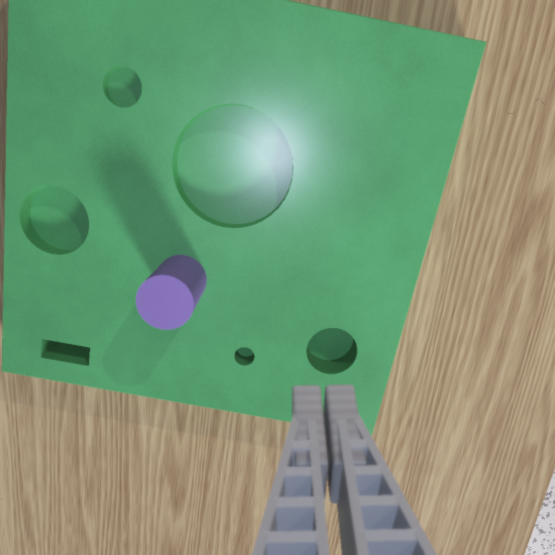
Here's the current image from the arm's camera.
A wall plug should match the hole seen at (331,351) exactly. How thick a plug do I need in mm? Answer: 25
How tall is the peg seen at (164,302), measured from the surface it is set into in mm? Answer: 33
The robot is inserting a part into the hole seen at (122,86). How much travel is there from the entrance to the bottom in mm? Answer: 6
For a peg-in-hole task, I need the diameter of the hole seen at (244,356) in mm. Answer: 10
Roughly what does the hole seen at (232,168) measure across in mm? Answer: 54
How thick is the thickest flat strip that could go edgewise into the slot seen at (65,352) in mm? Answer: 10
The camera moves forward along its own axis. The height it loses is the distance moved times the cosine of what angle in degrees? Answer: 17
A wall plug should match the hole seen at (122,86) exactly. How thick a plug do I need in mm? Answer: 17
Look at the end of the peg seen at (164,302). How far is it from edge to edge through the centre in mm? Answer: 24
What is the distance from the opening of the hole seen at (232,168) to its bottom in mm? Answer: 10
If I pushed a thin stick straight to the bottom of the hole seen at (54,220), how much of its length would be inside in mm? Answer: 9
